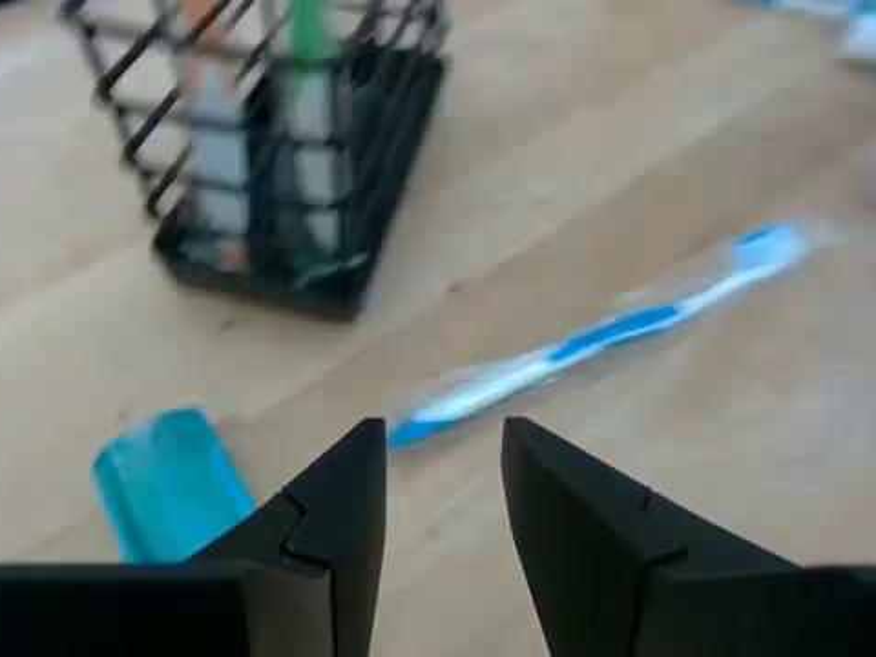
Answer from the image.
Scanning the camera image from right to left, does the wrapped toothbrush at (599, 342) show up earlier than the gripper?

Yes.

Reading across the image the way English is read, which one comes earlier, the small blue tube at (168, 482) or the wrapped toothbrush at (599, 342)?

The small blue tube.

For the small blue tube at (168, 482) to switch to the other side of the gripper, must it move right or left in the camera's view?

Right.

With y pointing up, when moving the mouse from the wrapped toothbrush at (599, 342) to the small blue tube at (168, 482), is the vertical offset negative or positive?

Negative.

